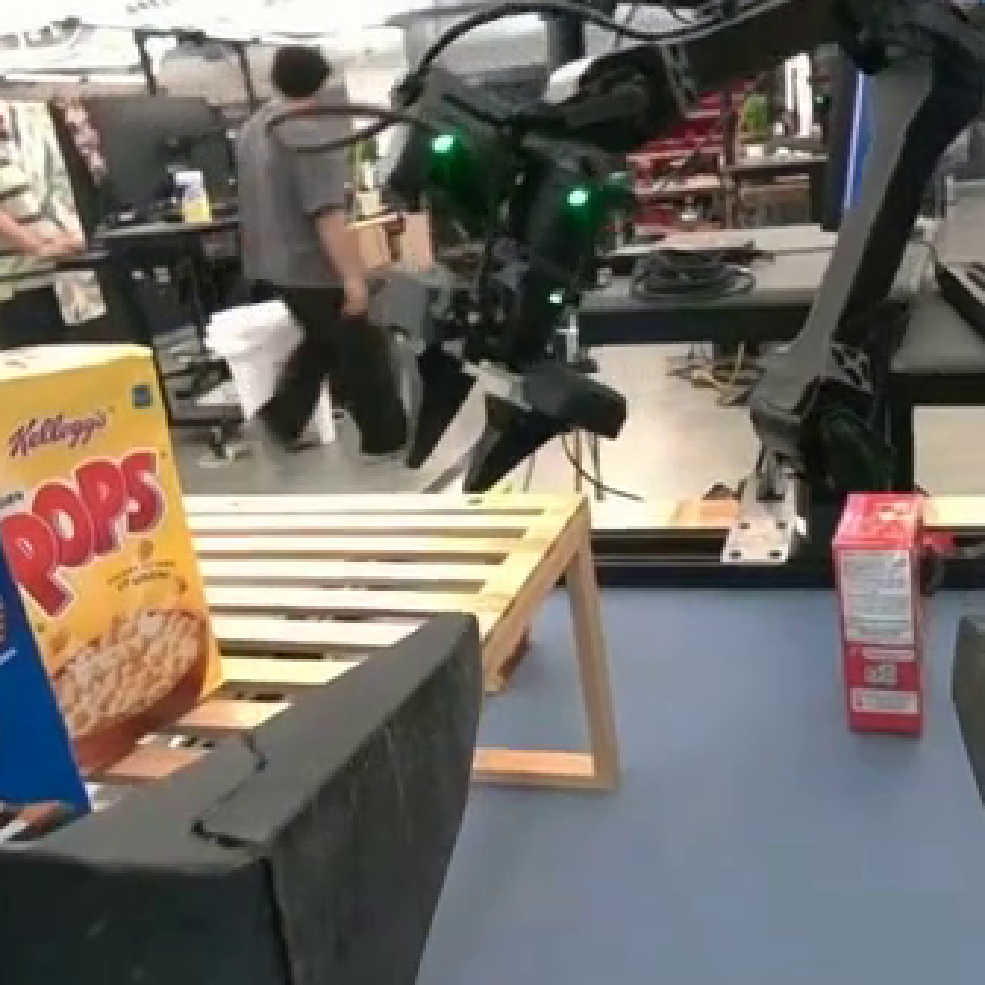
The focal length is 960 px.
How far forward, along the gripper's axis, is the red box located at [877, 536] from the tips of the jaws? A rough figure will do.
Roughly 37 cm
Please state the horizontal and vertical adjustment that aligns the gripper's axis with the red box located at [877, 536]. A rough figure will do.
Right: 12 cm and down: 14 cm
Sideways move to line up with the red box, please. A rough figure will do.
Right: 12 cm
